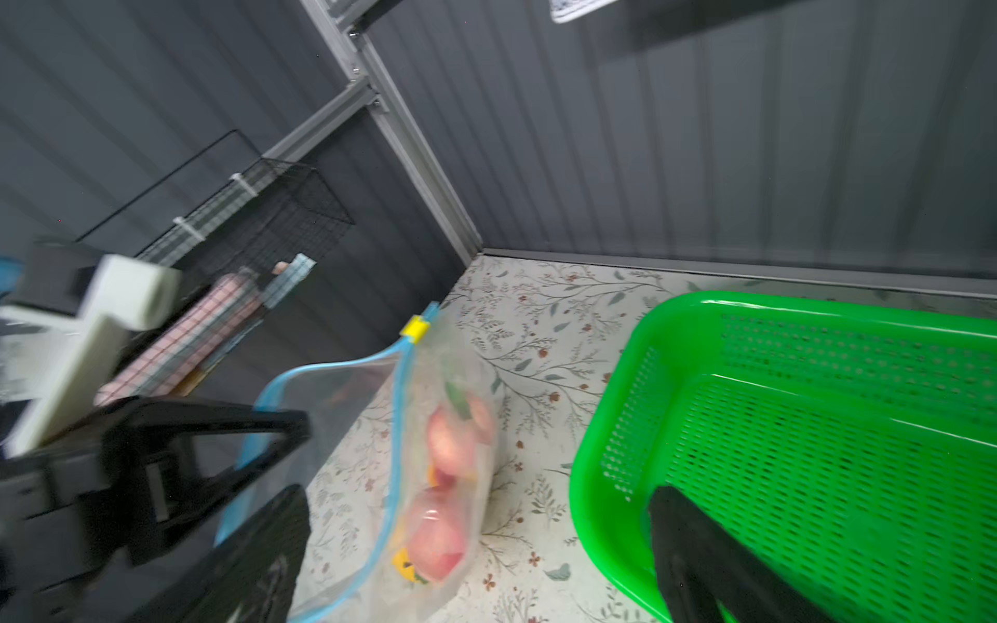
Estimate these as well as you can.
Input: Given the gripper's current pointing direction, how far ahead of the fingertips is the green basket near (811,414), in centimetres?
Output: 19.2
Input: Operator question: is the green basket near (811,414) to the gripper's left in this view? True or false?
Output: False
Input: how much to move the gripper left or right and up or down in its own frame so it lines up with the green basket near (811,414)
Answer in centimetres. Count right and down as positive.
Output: [30.8, 14.4]
